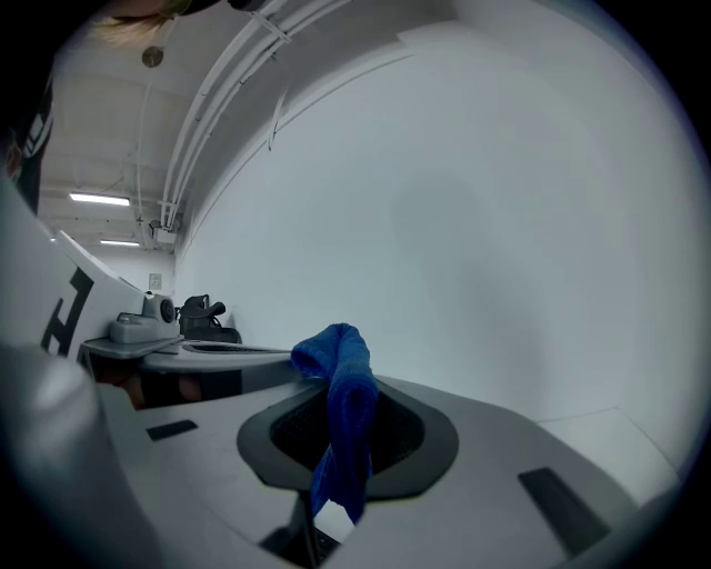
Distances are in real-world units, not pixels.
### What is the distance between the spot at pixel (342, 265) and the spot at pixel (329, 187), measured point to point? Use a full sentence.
The direct distance between the spot at pixel (342, 265) and the spot at pixel (329, 187) works out to 284mm.

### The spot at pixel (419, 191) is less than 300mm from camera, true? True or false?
false

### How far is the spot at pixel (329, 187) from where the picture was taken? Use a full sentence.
Measured from the camera, the spot at pixel (329, 187) is 519mm away.

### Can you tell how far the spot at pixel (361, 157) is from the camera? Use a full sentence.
The distance from the camera to the spot at pixel (361, 157) is 456mm.

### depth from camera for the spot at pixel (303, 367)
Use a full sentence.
The depth of the spot at pixel (303, 367) is 102mm.

